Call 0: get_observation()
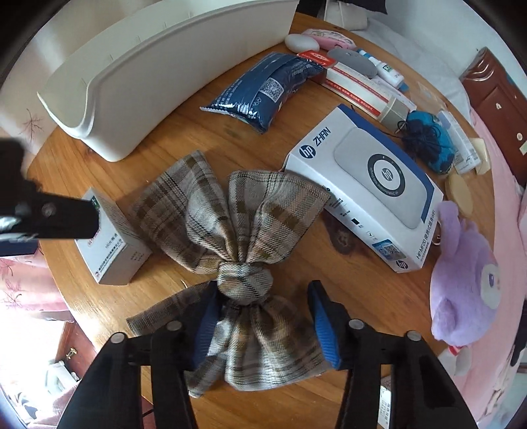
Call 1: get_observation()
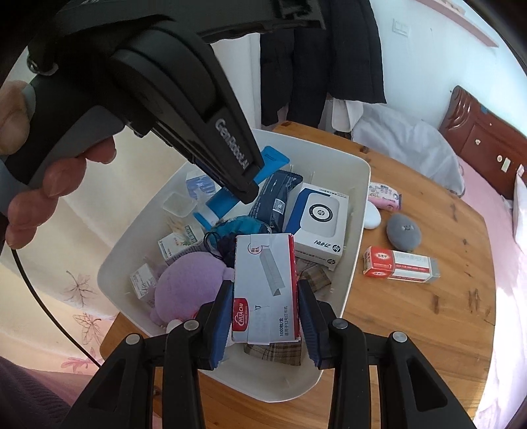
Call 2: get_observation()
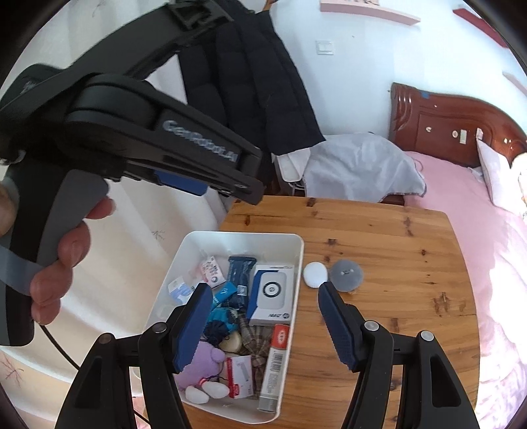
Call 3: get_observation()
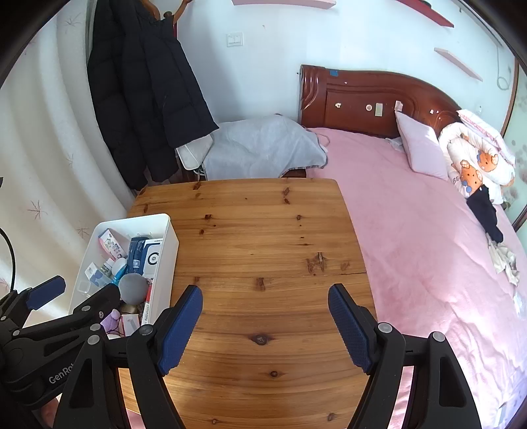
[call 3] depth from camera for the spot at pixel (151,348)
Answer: Approximately 6 cm.
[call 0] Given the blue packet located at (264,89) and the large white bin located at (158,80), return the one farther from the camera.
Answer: The blue packet.
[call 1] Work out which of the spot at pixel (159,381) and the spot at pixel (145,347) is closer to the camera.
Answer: The spot at pixel (145,347) is nearer the lens.
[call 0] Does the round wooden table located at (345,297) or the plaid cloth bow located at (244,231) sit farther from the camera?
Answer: That would be the round wooden table.
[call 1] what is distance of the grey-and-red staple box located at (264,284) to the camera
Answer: Roughly 11 cm.
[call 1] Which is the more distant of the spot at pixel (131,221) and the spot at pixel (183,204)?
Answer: The spot at pixel (131,221) sits farther back.
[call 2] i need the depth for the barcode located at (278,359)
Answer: Maybe 24 cm.
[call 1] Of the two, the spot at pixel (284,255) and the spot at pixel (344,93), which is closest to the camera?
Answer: The spot at pixel (284,255) is closer.
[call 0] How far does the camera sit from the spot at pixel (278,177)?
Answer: Somewhere near 13 cm.
